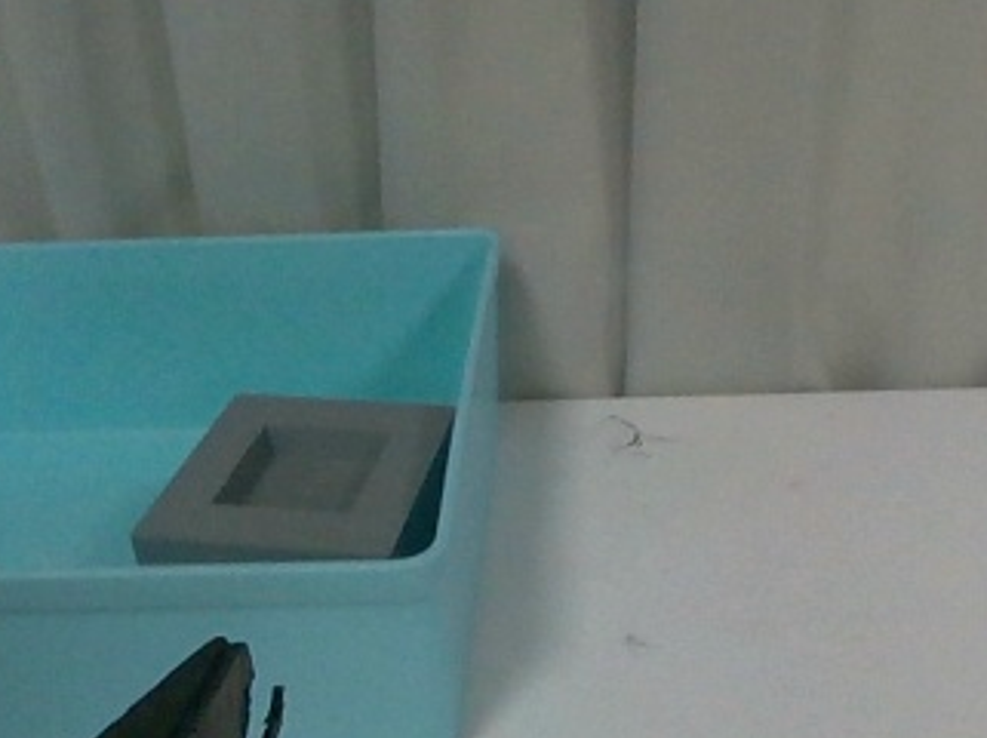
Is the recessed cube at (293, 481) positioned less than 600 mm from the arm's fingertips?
yes
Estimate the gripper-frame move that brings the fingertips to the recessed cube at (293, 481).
left 122 mm, then down 191 mm, then forward 296 mm
